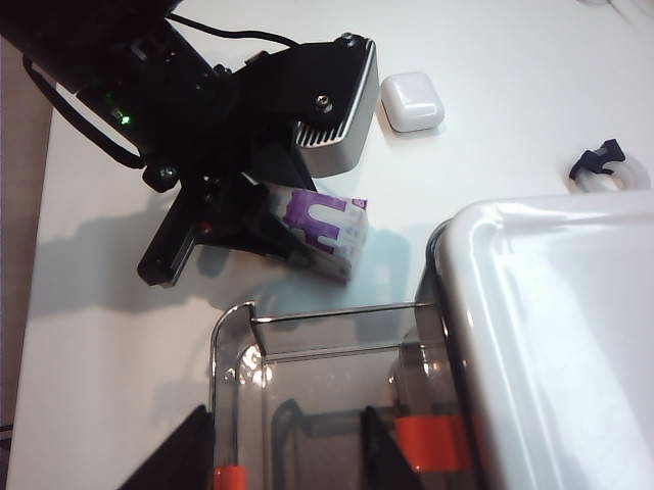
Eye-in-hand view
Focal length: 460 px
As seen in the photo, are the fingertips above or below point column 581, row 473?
above
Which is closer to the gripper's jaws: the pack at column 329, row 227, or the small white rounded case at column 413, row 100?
pack
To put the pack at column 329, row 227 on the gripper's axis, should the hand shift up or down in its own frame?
down
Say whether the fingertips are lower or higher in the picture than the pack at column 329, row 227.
lower
